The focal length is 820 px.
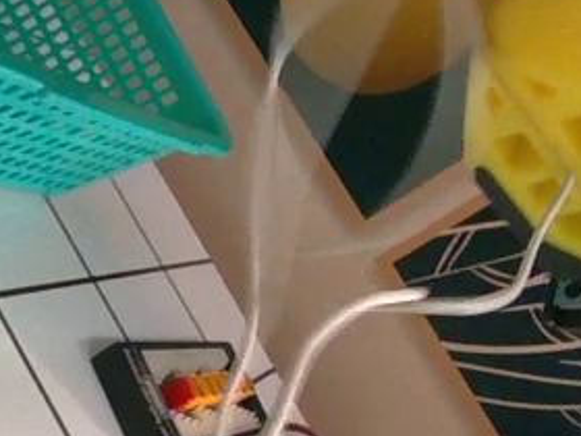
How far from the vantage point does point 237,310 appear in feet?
2.12

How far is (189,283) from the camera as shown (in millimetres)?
595

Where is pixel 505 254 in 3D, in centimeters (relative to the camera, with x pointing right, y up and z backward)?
(16.7, -3.0, -67.0)

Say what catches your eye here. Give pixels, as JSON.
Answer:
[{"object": "white cable", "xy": [277, 426]}]

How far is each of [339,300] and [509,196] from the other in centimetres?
50.9

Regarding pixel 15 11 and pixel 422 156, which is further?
pixel 422 156

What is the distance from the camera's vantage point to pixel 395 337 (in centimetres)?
69.0

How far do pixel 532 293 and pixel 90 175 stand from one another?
37.2 centimetres

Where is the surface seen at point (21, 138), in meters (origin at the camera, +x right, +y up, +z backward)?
(-0.123, 0.037, -0.371)

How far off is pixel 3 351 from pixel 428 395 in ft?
1.36

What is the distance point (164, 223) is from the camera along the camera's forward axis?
2.036ft

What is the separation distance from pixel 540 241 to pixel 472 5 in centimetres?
5.6

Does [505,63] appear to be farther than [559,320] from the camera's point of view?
No

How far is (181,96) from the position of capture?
19.35 inches

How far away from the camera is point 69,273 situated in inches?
17.83

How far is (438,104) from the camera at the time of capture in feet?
2.25

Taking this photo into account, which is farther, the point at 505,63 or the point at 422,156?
the point at 422,156

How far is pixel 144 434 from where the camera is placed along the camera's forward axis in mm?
405
